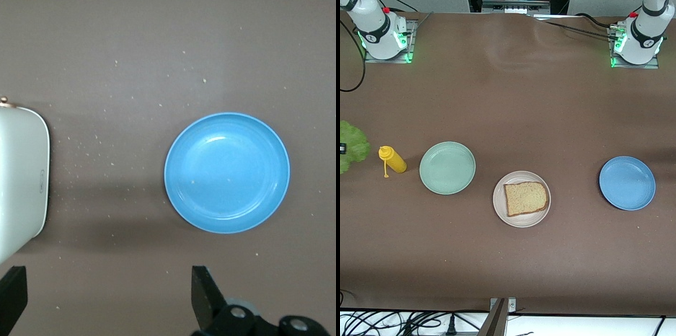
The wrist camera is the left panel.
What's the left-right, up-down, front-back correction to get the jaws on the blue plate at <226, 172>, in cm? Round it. 17 centimetres to the right; 3 centimetres up; 31 centimetres forward
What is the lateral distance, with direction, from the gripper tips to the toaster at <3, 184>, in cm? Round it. 14 centimetres to the left
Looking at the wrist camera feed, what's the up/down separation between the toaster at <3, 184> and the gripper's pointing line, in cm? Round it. 2 centimetres up
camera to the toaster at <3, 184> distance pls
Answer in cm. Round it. Roughly 34 centimetres
